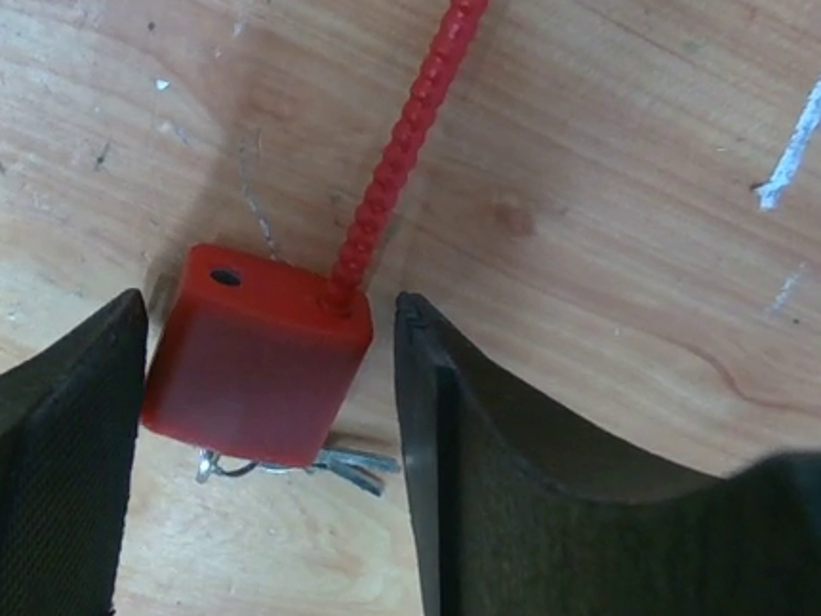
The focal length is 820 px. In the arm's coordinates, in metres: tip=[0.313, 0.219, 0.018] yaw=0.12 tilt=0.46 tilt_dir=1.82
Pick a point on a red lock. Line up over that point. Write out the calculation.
Red lock: pixel (256, 363)
Spot straight below the gripper: (273, 314)
Offset right in the image ≈ -0.001 m
Offset up in the image ≈ -0.002 m
Image right, in the arm's axes = (cos(yaw), sin(yaw)) = (cos(0.12), sin(0.12)) = (0.993, 0.120)
Image up, in the arm's axes = (-sin(yaw), cos(yaw)) = (-0.120, 0.993)
Move = offset right × image right + offset up × image up = -0.001 × (0.993, 0.120) + (-0.002) × (-0.120, 0.993) = (-0.001, -0.002) m
New position = tip + move = (0.313, 0.219) + (-0.001, -0.002) = (0.312, 0.217) m
Length of the move = √((-0.001)² + (-0.002)²) = 0.002 m
Lined up to begin with (within 0.02 m)? 0.002 < 0.02, so yes
